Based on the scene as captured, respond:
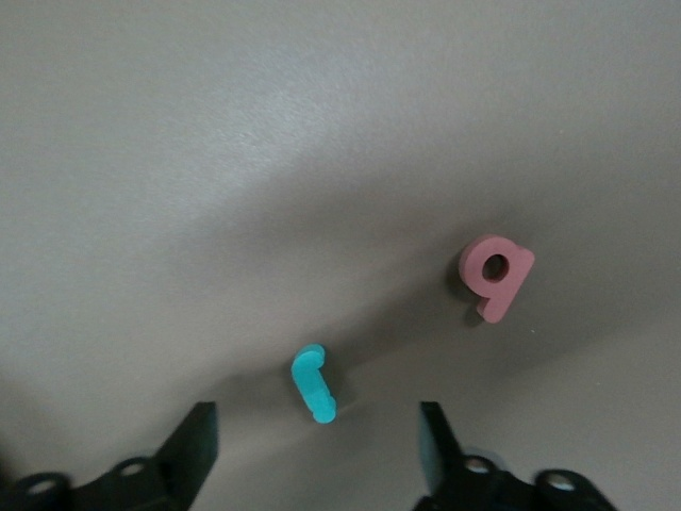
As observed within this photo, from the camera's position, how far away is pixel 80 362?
0.17 m

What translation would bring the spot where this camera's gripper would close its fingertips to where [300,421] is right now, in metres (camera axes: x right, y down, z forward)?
(-0.009, 0.008, 0.016)

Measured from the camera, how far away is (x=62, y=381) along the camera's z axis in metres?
0.17

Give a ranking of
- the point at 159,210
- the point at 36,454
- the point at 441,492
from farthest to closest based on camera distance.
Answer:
the point at 36,454 → the point at 159,210 → the point at 441,492

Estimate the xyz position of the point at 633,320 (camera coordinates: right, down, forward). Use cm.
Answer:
(12.3, 2.6, 17.3)

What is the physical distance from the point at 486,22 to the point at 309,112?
0.07 metres

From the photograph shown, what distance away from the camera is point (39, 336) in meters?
0.17

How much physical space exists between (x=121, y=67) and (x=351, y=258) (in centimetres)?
11.1

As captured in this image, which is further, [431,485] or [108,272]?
[108,272]

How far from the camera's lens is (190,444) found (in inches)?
5.03

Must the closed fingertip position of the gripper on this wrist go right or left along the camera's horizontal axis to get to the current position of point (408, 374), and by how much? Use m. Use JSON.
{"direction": "right", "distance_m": 0.038}

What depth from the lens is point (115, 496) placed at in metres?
0.10

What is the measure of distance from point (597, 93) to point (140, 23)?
0.561ft

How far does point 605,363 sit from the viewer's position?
177 mm

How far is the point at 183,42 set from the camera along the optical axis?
0.489 feet

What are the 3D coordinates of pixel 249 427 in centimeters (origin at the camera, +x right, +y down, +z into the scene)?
(-4.1, 7.3, 18.0)

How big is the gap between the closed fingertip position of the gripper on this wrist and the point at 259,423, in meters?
0.03

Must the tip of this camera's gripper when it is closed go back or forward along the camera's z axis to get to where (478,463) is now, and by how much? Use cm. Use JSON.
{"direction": "back", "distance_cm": 5.6}

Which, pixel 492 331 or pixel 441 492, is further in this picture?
pixel 492 331

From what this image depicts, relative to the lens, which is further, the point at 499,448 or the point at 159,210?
the point at 499,448

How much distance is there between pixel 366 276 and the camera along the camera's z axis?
0.550ft

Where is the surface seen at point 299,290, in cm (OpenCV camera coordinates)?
(-1.8, 1.2, 16.8)

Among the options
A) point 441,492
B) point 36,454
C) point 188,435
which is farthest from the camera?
point 36,454

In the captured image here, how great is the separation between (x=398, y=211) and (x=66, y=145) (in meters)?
0.13

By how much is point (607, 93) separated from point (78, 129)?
201mm

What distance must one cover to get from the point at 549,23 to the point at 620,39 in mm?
28

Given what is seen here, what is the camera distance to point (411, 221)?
164mm
